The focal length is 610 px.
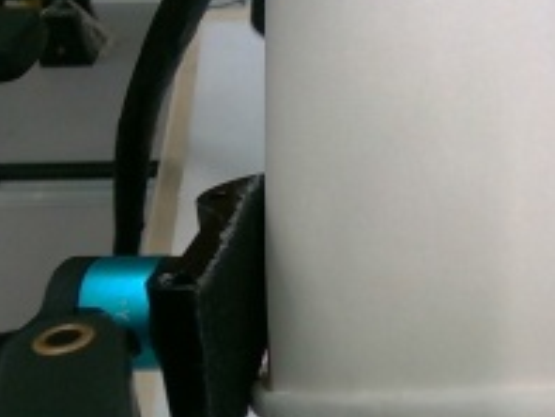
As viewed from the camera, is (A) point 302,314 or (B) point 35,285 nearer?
(A) point 302,314

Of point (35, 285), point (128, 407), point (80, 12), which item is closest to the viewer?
point (128, 407)

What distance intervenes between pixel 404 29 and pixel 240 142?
283mm

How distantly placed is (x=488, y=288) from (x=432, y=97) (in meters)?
0.025

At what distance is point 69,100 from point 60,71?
0.748ft

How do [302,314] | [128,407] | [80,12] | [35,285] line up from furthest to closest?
[80,12]
[35,285]
[302,314]
[128,407]

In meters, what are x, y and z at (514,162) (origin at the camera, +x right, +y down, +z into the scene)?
(0.030, -0.006, 0.074)

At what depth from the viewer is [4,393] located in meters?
0.066

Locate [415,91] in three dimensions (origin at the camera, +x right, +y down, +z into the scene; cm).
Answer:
(1.8, -1.5, 7.8)

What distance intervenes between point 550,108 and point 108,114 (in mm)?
1907

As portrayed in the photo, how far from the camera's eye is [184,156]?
351mm

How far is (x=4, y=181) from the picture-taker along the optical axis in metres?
1.641

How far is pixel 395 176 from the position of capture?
7.8 cm

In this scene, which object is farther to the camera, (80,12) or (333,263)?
(80,12)

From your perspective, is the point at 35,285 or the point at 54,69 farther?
the point at 54,69

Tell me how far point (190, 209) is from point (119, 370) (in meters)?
0.241

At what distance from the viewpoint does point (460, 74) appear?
77mm

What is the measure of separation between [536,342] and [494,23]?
0.134 feet

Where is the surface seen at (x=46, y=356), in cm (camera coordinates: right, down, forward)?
(-2.5, 1.6, 7.2)

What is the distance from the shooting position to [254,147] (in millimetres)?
353

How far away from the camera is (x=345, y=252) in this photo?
0.265 feet

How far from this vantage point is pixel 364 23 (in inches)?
3.23

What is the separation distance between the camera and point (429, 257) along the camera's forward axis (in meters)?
0.075
